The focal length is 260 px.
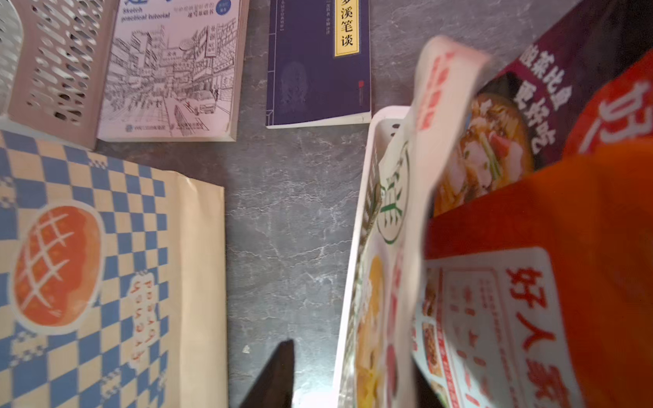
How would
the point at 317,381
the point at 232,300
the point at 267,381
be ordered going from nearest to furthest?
the point at 267,381, the point at 317,381, the point at 232,300

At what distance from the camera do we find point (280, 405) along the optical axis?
2.71 inches

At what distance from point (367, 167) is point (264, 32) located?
25.5 cm

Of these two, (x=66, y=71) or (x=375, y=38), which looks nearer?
(x=375, y=38)

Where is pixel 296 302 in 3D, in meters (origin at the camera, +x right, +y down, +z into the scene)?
(-0.033, 0.105, 0.297)

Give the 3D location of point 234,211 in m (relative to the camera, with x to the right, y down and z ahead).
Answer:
(-0.112, 0.008, 0.326)

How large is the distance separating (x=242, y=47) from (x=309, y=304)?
31.8cm

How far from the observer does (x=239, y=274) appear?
0.31 m

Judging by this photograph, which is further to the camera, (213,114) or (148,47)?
(148,47)

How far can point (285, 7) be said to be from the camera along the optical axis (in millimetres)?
347

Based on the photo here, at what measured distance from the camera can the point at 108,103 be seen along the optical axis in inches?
14.61

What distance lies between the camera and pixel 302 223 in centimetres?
30.9

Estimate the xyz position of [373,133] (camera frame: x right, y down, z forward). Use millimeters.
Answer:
(41, -57, 226)

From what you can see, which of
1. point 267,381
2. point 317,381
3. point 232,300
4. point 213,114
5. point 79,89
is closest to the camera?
point 267,381

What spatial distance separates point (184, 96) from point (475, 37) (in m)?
0.37

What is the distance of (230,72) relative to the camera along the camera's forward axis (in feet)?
1.12

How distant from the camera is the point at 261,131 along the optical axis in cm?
33.5

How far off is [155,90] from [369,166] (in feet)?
1.05

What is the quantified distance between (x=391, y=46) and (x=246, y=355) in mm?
383

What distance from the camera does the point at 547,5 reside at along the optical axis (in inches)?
11.64

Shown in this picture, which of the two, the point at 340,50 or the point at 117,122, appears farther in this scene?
the point at 117,122

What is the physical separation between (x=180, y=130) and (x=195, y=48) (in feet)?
0.35

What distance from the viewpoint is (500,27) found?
30.2 centimetres
